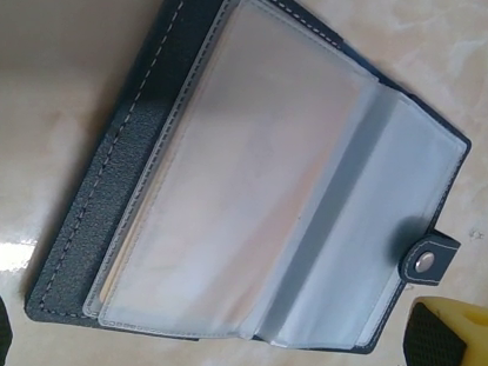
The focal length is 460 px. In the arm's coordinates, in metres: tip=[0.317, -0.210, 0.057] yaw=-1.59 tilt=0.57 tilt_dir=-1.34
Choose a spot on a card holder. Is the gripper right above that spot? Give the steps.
Card holder: pixel (117, 243)
Spot straight below the gripper: (135, 242)
Error right in the picture ≈ -0.004 m
Error up in the picture ≈ 0.001 m
Picture right, in the arm's axes = (cos(yaw), sin(yaw)) = (cos(-1.59), sin(-1.59)) = (-0.019, -1.000)
Picture up, in the arm's axes = (-sin(yaw), cos(yaw)) = (1.000, -0.019)
Move = error right · picture right + error up · picture up = -0.004 · (-0.019, -1.000) + 0.001 · (1.000, -0.019) = (0.001, 0.004) m
Target = tip + move = (0.317, -0.210) + (0.001, 0.004) = (0.318, -0.206) m
Distance to move = √(0.001² + 0.004²) = 0.004 m
Lined up (within 0.02 m)? 0.004 < 0.02, so yes
